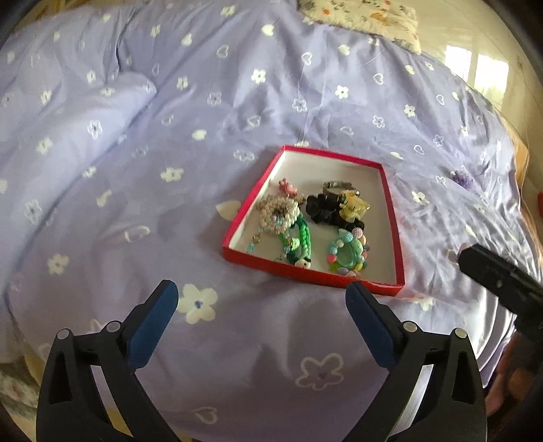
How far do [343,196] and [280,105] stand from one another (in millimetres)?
361

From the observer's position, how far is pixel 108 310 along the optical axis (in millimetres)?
170

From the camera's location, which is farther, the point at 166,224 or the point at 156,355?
the point at 166,224

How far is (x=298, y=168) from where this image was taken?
393 millimetres

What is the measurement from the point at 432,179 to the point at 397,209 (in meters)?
0.207

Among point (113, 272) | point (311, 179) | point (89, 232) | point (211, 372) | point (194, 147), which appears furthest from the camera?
point (194, 147)

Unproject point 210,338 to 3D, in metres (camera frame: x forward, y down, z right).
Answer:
(0.165, 0.103, -0.046)

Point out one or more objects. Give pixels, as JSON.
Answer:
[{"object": "pearl bracelet", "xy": [276, 213]}]

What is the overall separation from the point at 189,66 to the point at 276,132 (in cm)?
35.3

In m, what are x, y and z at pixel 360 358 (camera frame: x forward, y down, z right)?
(0.136, 0.113, 0.083)

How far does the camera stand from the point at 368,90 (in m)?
0.480

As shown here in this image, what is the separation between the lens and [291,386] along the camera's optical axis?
13.2 cm

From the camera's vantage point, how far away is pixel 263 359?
14.9 centimetres

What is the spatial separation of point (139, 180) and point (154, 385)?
335 mm

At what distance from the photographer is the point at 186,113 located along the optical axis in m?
0.496

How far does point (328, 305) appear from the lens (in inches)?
7.15

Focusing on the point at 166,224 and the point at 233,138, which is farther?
the point at 233,138

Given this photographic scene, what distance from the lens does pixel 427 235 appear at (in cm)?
26.5
